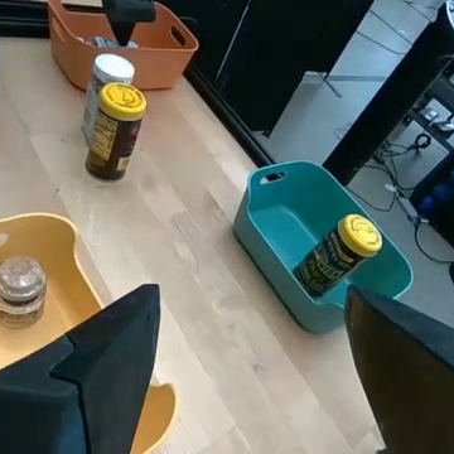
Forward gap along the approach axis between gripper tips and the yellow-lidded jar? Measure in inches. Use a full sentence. The remaining forward travel before the fingers are even with the yellow-lidded jar is 12.0 inches.
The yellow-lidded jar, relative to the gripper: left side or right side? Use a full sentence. To line up with the yellow-lidded jar, the gripper must shift right.
